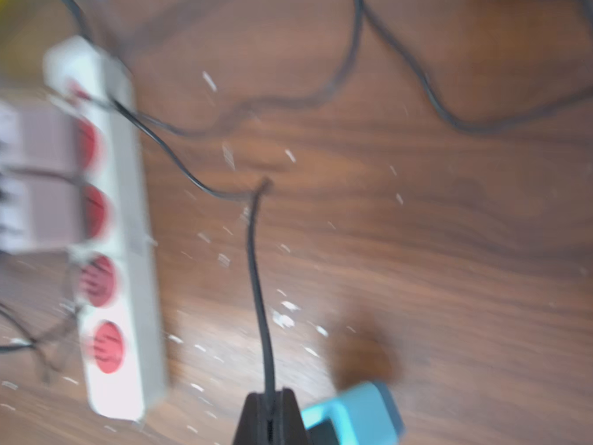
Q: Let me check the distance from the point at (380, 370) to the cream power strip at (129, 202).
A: 20.1 centimeters
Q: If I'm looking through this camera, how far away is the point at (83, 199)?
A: Looks like 19.0 centimeters.
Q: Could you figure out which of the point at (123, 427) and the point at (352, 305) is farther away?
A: The point at (123, 427), I'd say.
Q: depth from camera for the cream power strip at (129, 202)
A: It's about 20.7 centimeters away.
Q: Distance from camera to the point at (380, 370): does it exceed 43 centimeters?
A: no
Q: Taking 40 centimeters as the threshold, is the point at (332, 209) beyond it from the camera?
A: no
